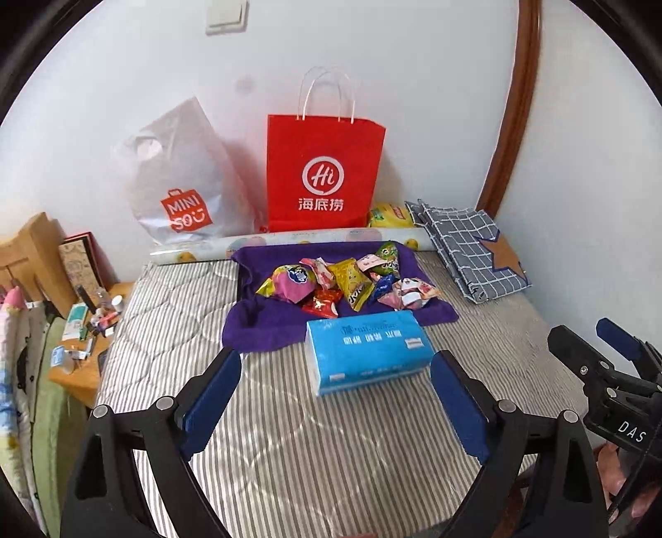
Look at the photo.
**Not the pixel distance, the real one: how far is the folded blue checked cloth near column 468, row 248 from the red paper bag near column 325, row 174?
1) 38.5 cm
2) 20.2 cm**
1

**Depth to the purple towel near column 265, row 319, please.
1) 12.7 cm
2) 22.1 cm
3) 38.7 cm
4) 67.6 cm**
3

**Compute the depth of the yellow packet near column 391, row 215 in camera coordinates.
1) 62.5 cm
2) 38.0 cm**
1

**Check if the blue tissue pack near column 364, row 352 is closer to camera than the printed paper roll near column 303, row 236.
1) Yes
2) No**
1

**What's the camera's distance to the folded blue checked cloth near column 468, row 248?
1) 27.0 cm
2) 56.9 cm
3) 12.8 cm**
2

**What's the as-the-crow-flies distance from the snack packets near column 346, row 282 to the blue tissue pack near column 364, row 352?
1) 14.1 cm
2) 26.5 cm**
1

**What's the depth to the snack packets near column 346, row 282?
1) 72.5 cm
2) 40.9 cm**
2

